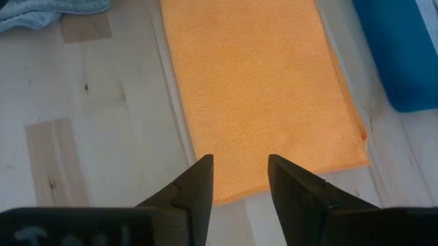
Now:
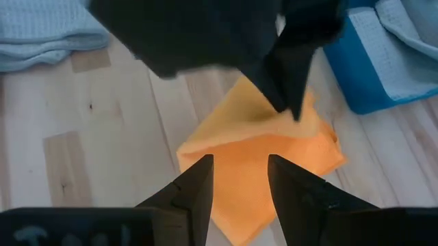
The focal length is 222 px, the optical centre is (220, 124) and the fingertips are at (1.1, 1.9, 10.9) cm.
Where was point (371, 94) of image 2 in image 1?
[419, 87]
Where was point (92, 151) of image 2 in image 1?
[88, 143]
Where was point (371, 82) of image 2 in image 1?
[424, 71]
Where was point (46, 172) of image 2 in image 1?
[30, 168]
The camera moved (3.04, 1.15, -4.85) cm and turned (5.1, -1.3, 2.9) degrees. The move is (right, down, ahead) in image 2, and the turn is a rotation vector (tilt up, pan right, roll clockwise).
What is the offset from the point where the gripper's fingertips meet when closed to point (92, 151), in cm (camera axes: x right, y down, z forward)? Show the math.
In image 1: (88, 143)
Lens distortion: small
Corrected for the turn = (88, 143) rotated by (-5.1, 1.3, -2.9) degrees = (95, 169)
Shift in y = 169 − 151 = 18 px
Pixels from centre = 169 − 124 = 45 px
Depth = (focal length × move down − pixels from centre × move ahead) / shift = (222 × 1.15 − 45 × (-4.85)) / 18 = (255.3 − (-218.25)) / 18 = 473.55 / 18 = 26.3 cm
Right of the camera = (x − centre x) × depth / focal length = (92 − 220) × 26.3 / 222 = -15.2 cm
Down from the camera = (y − centre y) × depth / focal length = (151 − 124) × 26.3 / 222 = 3.2 cm
Offset = (right, down, depth) − fingertips = (-15.2, 3.2, 26.3) − (1.1, 1.9, 10.9) = (-16.3, 1.3, 15.4) cm
If I closed now, would that point be between the fingertips? no
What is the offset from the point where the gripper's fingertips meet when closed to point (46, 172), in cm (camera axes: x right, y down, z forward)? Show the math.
In image 1: (30, 168)
Lens distortion: small
Corrected for the turn = (30, 168) rotated by (-5.1, 1.3, -2.9) degrees = (37, 197)
Shift in y = 197 − 172 = 25 px
Pixels from centre = 197 − 124 = 73 px
Depth = (focal length × move down − pixels from centre × move ahead) / shift = (222 × 1.15 − 73 × (-4.85)) / 25 = (255.3 − (-354.05)) / 25 = 609.35 / 25 = 24.4 cm
Right of the camera ≈ -19.4 cm
Down from the camera ≈ 5.4 cm
Offset = (right, down, depth) − fingertips = (-19.4, 5.4, 24.4) − (1.1, 1.9, 10.9) = (-20.5, 3.5, 13.5) cm
If I closed now, would that point be between the fingertips? no
